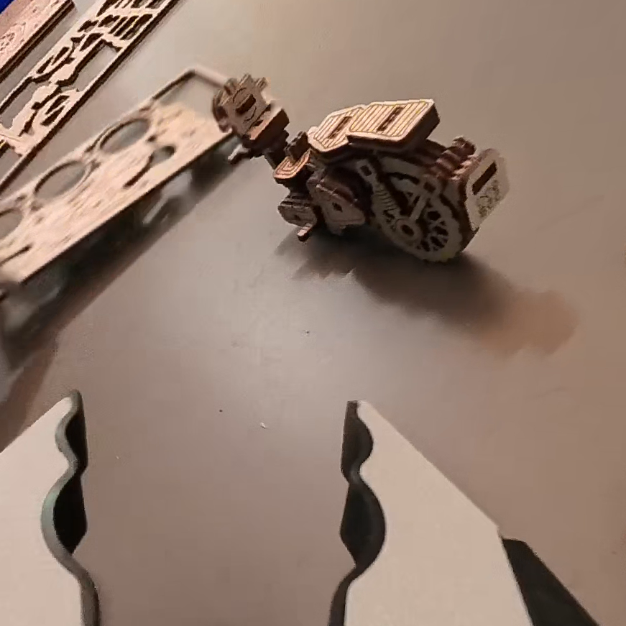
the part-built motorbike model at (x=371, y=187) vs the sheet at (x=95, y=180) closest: the part-built motorbike model
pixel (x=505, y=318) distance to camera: 18.9 centimetres
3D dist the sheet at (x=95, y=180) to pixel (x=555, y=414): 24.3 centimetres
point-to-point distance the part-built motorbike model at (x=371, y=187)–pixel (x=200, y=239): 9.0 centimetres
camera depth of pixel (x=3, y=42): 49.0 centimetres
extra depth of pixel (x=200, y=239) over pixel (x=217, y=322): 3.5 centimetres
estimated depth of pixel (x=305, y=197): 22.8 centimetres
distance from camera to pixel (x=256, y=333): 21.7 centimetres
